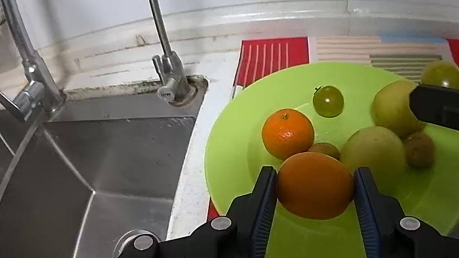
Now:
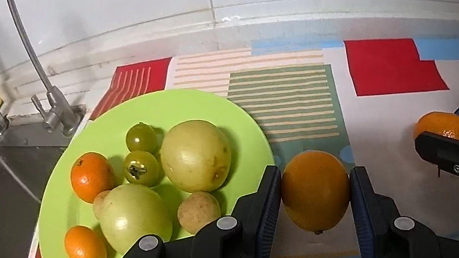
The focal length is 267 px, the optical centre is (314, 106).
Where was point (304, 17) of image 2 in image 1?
[418, 18]
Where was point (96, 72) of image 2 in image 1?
[206, 45]
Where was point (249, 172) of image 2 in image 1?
hidden
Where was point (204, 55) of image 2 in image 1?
[338, 38]
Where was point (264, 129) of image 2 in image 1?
hidden
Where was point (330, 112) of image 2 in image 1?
hidden
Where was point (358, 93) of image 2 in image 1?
out of view
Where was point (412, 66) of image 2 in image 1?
out of view
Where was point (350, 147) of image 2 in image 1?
out of view
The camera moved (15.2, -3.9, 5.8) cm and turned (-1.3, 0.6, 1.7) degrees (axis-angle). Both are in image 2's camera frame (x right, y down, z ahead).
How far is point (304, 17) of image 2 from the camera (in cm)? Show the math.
Match in image 1: (418, 18)
Lens distortion: too large to triangulate
Estimated depth ≈ 28.7 cm
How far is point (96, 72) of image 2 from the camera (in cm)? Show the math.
Match in image 1: (206, 45)
Lens distortion: too large to triangulate
Estimated depth ≈ 28.0 cm
